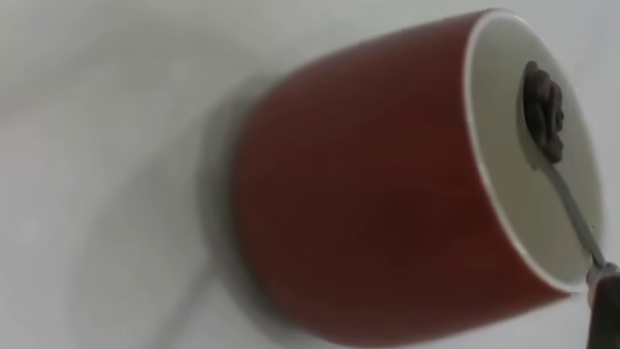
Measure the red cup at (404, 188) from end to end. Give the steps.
Physical size ~ 12.2 cm
Endpoints: (236, 237), (588, 136)
Size in the image = sqrt((588 - 236)**2 + (237 - 136)**2) = 366 px
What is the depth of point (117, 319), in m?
0.211
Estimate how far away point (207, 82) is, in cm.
25.9
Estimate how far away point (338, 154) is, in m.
0.213
